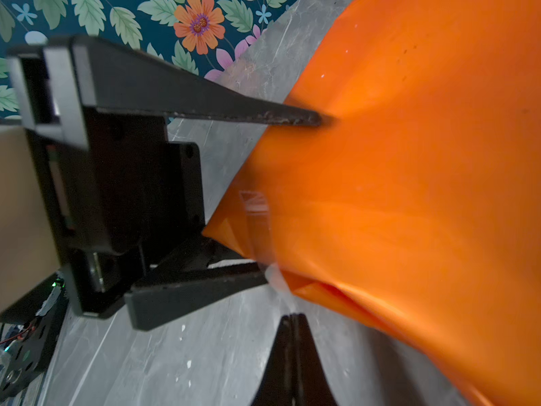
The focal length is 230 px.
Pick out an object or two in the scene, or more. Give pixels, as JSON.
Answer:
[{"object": "clear tape strip", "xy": [255, 210]}]

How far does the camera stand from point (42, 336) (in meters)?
0.298

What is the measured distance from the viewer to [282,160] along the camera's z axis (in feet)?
0.310

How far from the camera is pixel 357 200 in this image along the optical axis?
6.5 centimetres

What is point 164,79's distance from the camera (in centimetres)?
8.0

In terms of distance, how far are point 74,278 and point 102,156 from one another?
4.9cm

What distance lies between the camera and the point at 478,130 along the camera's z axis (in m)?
0.055

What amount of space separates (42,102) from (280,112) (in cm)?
8.2

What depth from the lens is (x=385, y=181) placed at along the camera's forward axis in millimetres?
64

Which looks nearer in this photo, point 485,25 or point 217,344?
point 485,25

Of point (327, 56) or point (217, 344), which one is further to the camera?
point (217, 344)

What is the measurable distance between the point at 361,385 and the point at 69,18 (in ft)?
2.099

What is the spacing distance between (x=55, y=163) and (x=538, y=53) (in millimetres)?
154

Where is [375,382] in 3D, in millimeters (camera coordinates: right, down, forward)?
(50, 79, 104)

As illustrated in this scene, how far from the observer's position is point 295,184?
83 millimetres

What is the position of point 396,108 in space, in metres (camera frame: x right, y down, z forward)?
(0.045, -0.031, 0.075)

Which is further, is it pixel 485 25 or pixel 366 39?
pixel 366 39

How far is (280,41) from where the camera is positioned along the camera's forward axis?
380 millimetres
